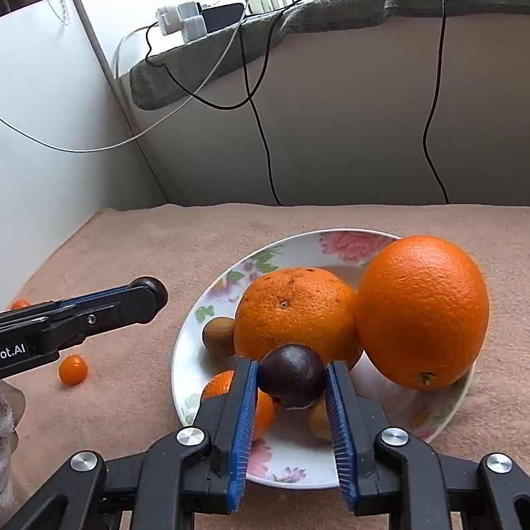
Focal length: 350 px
1. Is the dark fruit at column 289, row 372 small enough across to fit a 1 cm opening?
Nope
2. Between the flowered plate and the dark fruit at column 289, row 372, what's closest to the camera?
The dark fruit
